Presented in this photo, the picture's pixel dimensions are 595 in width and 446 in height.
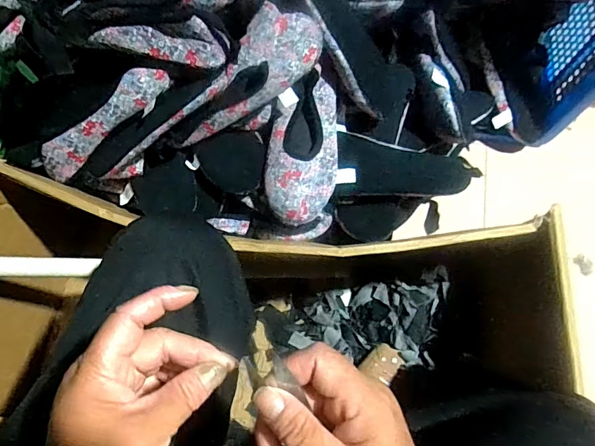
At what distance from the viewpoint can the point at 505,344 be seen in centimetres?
67.6

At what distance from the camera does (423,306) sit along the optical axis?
71.8 centimetres

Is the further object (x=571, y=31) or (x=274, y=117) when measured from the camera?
(x=571, y=31)

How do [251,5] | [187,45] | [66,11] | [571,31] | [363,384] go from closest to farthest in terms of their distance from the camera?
1. [363,384]
2. [66,11]
3. [187,45]
4. [251,5]
5. [571,31]

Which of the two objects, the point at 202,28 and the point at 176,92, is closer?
the point at 202,28

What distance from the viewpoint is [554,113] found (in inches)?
35.60

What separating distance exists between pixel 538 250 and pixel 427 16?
1.312ft

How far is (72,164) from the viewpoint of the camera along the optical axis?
1.937ft

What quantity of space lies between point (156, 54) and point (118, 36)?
47mm

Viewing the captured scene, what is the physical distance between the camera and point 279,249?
0.549m

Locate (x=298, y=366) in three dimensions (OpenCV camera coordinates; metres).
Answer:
(0.000, 0.081, 0.256)

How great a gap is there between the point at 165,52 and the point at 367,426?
46.3 cm

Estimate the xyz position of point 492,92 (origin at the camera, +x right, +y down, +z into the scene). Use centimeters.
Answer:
(36.0, -24.2, 87.1)

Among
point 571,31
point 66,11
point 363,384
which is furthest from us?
point 571,31

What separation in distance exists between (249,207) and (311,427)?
44.8 cm

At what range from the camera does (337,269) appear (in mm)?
813

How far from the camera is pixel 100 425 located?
0.228 m

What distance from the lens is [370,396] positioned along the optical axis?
24.7 cm

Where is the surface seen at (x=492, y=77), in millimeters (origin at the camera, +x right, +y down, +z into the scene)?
(358, -268, 865)

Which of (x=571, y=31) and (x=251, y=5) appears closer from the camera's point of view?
(x=251, y=5)

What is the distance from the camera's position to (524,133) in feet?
3.099

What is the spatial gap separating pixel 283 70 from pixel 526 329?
1.601 ft

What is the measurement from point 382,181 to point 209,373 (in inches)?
18.96
